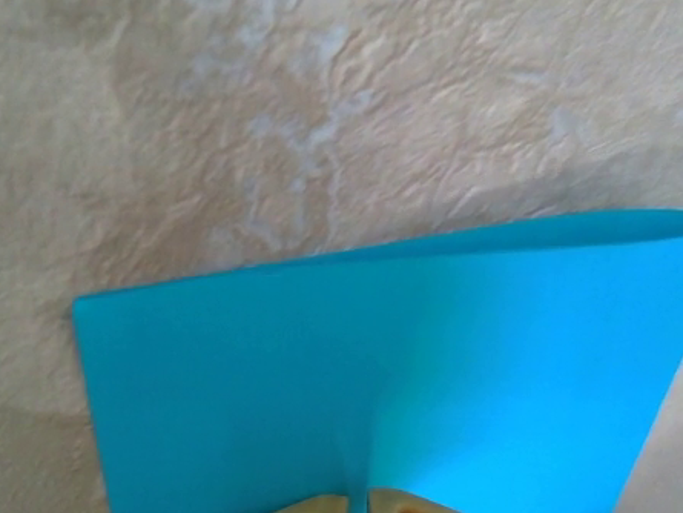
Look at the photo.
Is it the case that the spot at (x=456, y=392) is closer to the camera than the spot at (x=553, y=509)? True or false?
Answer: true
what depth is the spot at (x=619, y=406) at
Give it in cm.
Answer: 11.1 centimeters
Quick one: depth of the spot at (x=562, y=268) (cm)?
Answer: 8.8 centimeters
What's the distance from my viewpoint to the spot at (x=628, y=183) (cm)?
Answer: 9.3 centimeters
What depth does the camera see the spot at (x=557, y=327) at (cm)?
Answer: 9.3 centimeters
